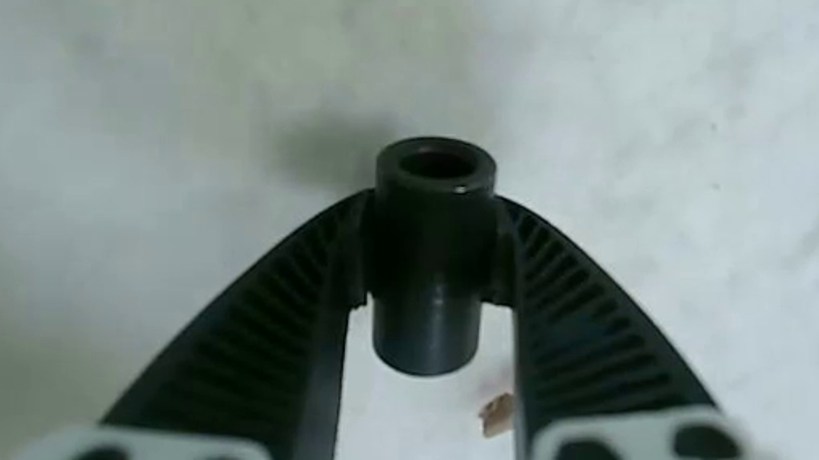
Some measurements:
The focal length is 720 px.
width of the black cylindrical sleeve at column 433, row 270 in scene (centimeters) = 2
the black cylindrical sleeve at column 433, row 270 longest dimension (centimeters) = 4
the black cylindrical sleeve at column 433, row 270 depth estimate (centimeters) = 12
